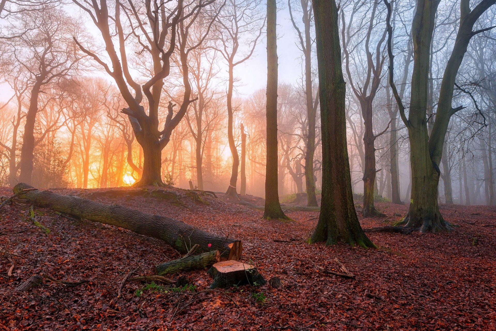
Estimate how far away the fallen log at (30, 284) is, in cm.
358.8
